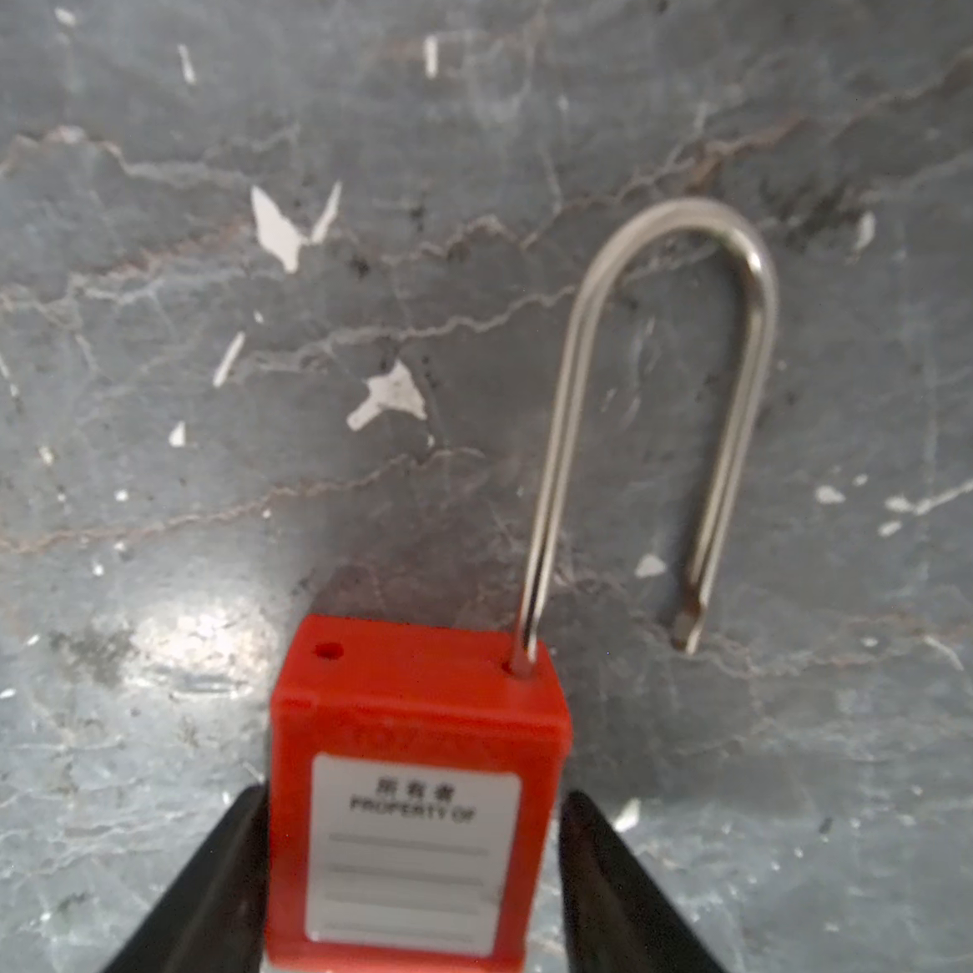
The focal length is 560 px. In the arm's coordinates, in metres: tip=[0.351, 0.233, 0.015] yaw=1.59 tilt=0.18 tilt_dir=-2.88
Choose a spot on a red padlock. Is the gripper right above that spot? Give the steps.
Red padlock: pixel (420, 718)
Where the gripper would land: (410, 816)
Error right in the picture: about 0.002 m
Error up in the picture: about 0.029 m
Picture right, in the arm's axes = (cos(yaw), sin(yaw)) = (cos(1.59), sin(1.59)) = (-0.019, 1.000)
Picture up, in the arm's axes = (-sin(yaw), cos(yaw)) = (-1.000, -0.019)
Move = error right * picture right + error up * picture up = 0.002 * (-0.019, 1.000) + 0.029 * (-1.000, -0.019) = (-0.029, 0.001) m
New position = tip + move = (0.351, 0.233) + (-0.029, 0.001) = (0.322, 0.234) m
Length of the move = sqrt((-0.029)^2 + 0.001^2) = 0.029 m
Lined up (within 0.02 m)? 0.029 >= 0.02, so no
